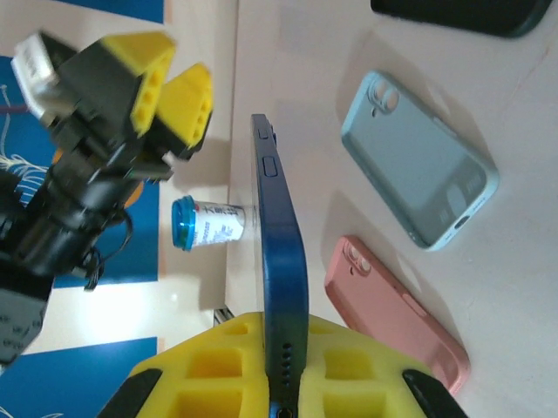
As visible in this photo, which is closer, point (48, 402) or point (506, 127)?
point (506, 127)

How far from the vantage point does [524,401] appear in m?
0.185

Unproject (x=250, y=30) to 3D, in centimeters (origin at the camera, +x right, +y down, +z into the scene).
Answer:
(-4.6, -31.2, 59.3)

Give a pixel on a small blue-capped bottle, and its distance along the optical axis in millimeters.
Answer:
(205, 222), 561 millimeters

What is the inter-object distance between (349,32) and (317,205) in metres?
0.179

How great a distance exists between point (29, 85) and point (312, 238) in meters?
0.292

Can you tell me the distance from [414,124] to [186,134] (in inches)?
6.98

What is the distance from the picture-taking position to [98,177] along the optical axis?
214 mm

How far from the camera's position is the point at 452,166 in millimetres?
226

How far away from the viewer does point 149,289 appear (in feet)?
2.341

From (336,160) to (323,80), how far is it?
0.095 m

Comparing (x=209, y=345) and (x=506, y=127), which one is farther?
(x=506, y=127)

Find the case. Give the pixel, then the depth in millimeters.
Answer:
[281, 252], 63 millimeters

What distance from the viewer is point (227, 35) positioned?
2.393 ft

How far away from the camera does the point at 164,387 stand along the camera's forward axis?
0.059 m

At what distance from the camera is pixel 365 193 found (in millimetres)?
309

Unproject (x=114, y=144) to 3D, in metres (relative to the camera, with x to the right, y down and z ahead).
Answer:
(-0.100, -0.040, 0.209)

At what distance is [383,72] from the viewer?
28.8 centimetres

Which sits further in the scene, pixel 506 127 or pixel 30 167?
pixel 30 167
